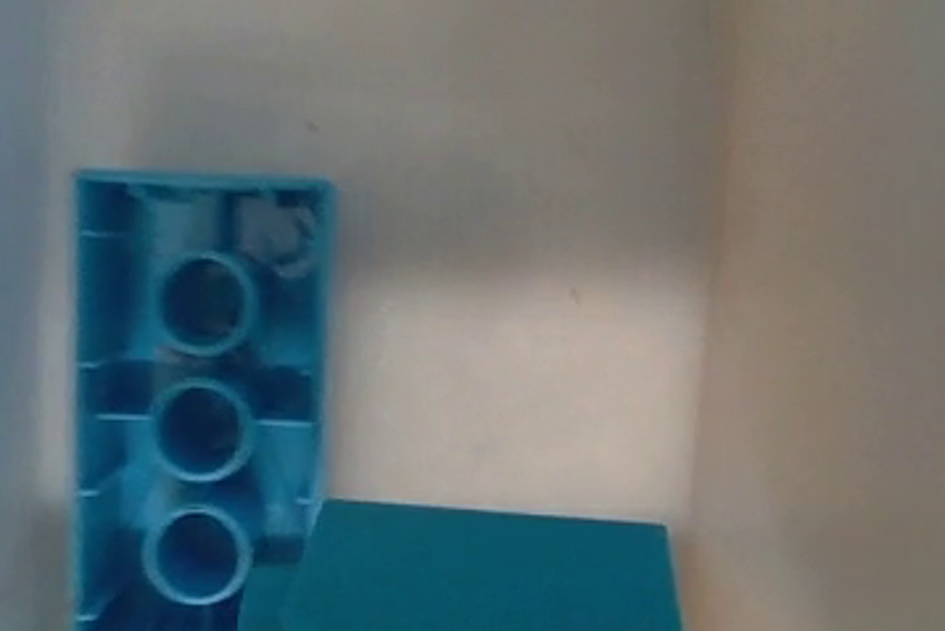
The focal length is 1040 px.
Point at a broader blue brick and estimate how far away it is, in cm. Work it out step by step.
Pixel: (204, 273)
Edges: (79, 422), (321, 423)
Size in the image = sqrt((321 - 79)^2 + (423 - 422)^2) = 242 px
Physical size ≈ 3.0 cm
Distance from the camera = focal length * physical size / size in the image = 1040 * 3.0 / 242 = 12.9 cm
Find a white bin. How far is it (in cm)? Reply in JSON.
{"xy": [703, 22], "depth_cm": 15.0}
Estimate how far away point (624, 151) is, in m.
0.151
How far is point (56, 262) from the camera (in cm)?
14.9
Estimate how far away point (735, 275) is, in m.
0.146
